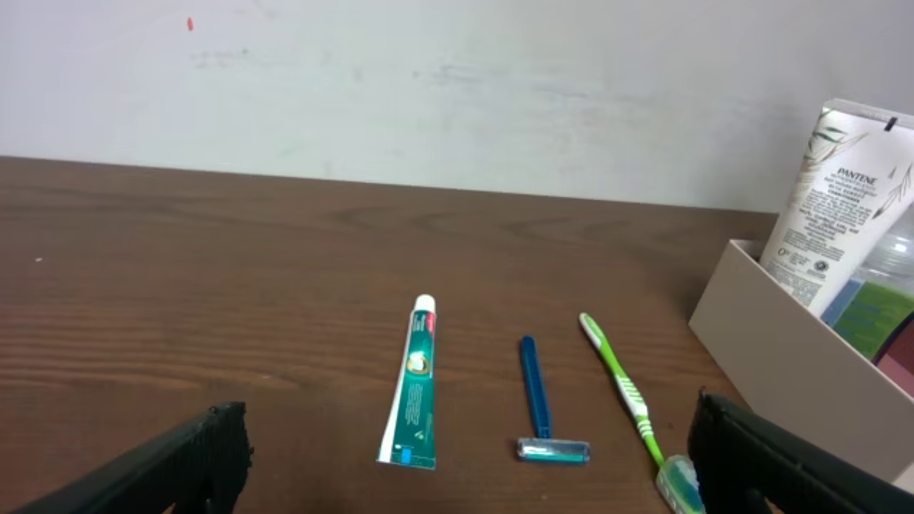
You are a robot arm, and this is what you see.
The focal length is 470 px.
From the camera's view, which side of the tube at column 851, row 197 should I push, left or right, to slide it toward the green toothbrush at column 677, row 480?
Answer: right
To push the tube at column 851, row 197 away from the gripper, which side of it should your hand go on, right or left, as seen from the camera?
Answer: left
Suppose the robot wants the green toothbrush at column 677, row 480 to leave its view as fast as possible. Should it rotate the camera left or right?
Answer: left
